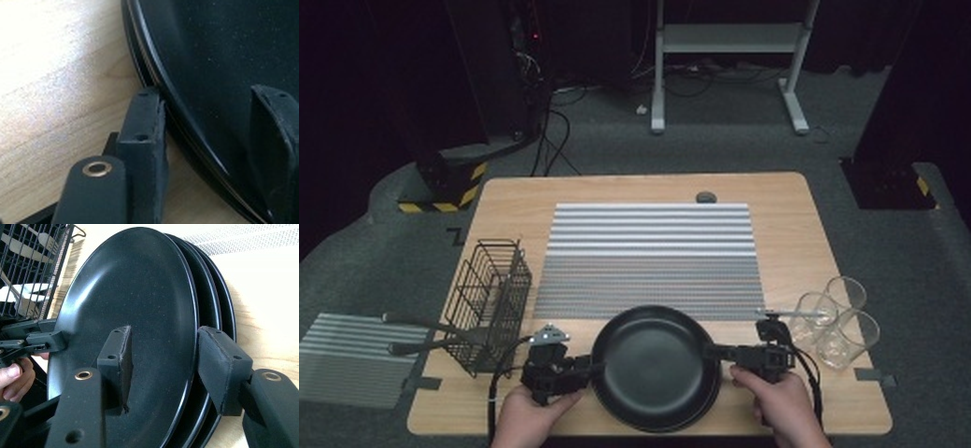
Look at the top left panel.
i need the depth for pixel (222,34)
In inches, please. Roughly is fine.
~6 inches
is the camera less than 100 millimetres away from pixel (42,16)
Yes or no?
No
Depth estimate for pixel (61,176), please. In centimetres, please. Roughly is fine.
~13 centimetres
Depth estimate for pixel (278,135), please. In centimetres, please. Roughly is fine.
~8 centimetres
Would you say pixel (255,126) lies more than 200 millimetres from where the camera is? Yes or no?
No
